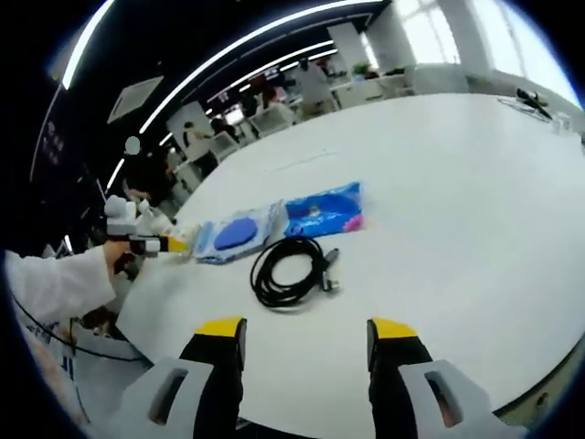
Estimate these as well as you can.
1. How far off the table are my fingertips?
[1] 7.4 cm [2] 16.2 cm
1
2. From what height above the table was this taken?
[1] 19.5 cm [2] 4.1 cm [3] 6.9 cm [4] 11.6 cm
1
